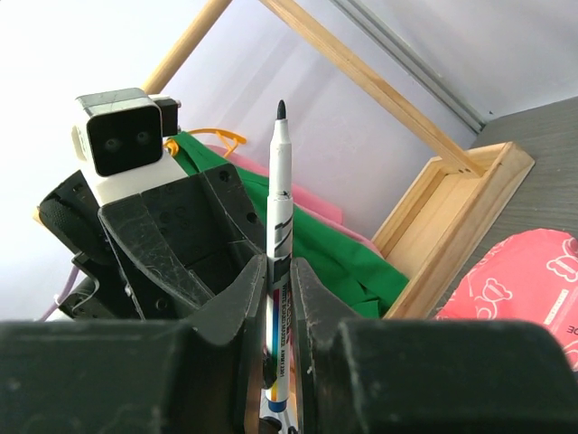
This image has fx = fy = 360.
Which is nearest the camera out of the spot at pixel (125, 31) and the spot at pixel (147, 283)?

The spot at pixel (147, 283)

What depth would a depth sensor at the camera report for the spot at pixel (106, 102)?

Around 19.3 cm

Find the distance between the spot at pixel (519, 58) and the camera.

Around 61.9 cm

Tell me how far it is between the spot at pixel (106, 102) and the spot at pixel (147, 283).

Around 10.2 cm

